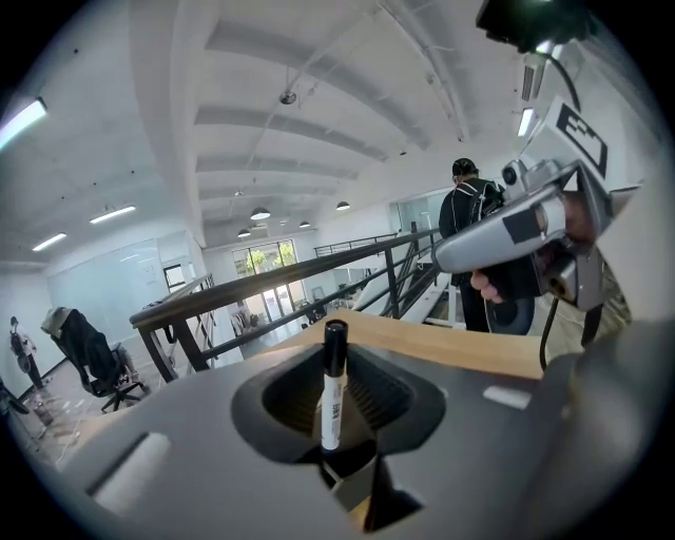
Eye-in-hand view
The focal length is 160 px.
Prompt: Distance from camera to the spot at x=314, y=242 minus distance to the spot at x=308, y=269: what is it? A rough figure will do.
Response: 6.5m

Prompt: The spot at x=219, y=264 and the spot at x=334, y=199: which one is nearer to the camera?
Response: The spot at x=219, y=264

Prompt: Camera distance of the spot at x=439, y=185? A rough figure will do.
Response: 3.8m

Prompt: Distance from the spot at x=219, y=264 to the spot at x=439, y=185? A rough figure will do.
Response: 7.8m

Prompt: What's the distance from my viewpoint to the spot at x=323, y=190? A rough figure will do.
Response: 5.7m

